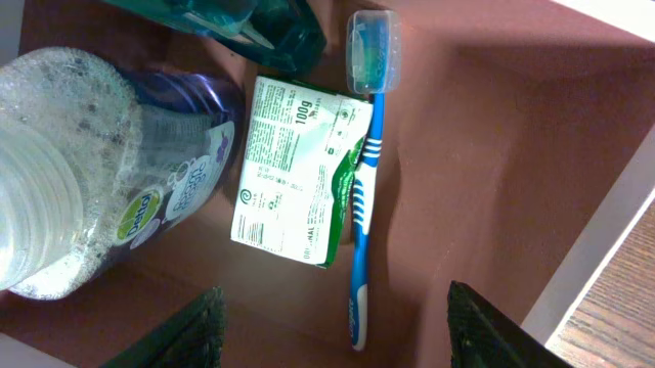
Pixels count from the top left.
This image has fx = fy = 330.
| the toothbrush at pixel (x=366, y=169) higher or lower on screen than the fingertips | Higher. |
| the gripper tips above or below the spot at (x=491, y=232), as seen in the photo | Below. |
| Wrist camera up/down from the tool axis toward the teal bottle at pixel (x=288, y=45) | Up. |
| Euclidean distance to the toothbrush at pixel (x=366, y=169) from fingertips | 0.086 m. |
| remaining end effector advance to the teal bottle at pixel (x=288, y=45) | 0.077 m. |
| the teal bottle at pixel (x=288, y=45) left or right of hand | Left. |
